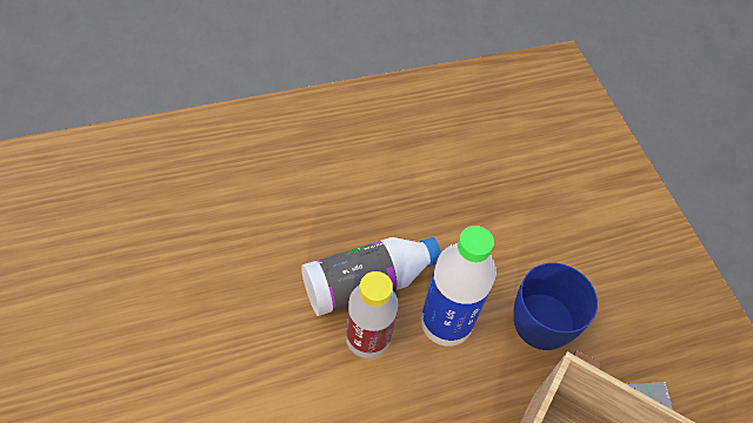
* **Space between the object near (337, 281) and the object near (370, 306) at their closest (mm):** 7
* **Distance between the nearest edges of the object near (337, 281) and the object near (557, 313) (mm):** 87
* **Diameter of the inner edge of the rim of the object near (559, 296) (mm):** 76
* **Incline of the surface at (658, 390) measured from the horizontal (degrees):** 0
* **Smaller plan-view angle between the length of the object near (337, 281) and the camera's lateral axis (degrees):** 22
